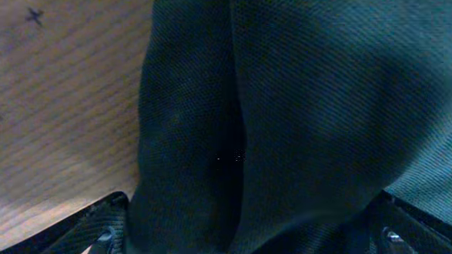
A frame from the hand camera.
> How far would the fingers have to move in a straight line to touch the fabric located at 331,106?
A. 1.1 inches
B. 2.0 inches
B.
